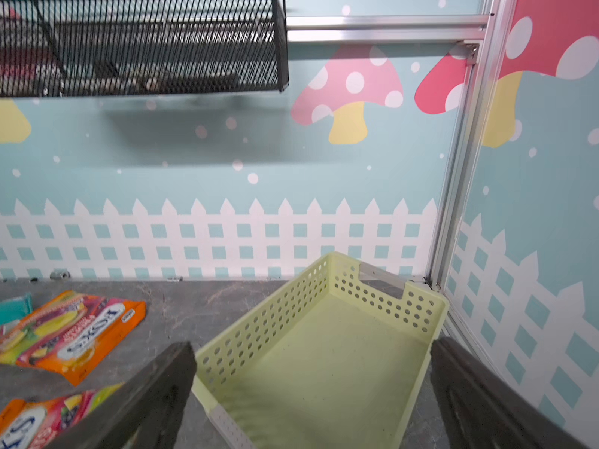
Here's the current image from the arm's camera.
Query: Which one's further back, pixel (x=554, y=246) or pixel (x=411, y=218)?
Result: Pixel (x=411, y=218).
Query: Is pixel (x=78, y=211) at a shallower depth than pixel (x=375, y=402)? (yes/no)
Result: No.
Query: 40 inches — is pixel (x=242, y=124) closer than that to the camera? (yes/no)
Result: Yes.
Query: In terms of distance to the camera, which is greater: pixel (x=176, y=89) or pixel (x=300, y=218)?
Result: Pixel (x=300, y=218).
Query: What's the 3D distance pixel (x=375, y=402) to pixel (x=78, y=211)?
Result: 25.2 inches.
